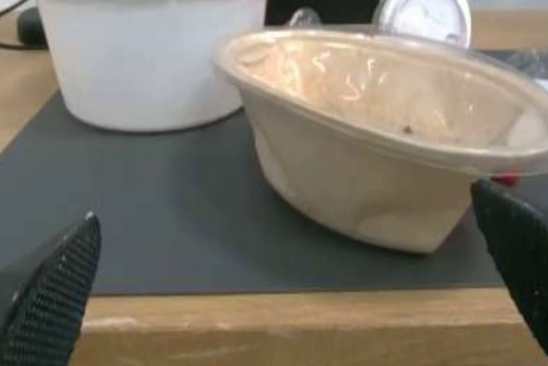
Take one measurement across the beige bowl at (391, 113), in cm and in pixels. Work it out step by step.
Physical size ≈ 13.4 cm
Endpoints: (366, 240), (407, 38)
Size in the image = √((407 − 366)² + (240 − 38)²) = 206 px
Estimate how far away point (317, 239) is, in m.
0.27
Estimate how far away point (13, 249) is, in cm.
26.1
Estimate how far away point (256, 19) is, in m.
0.40
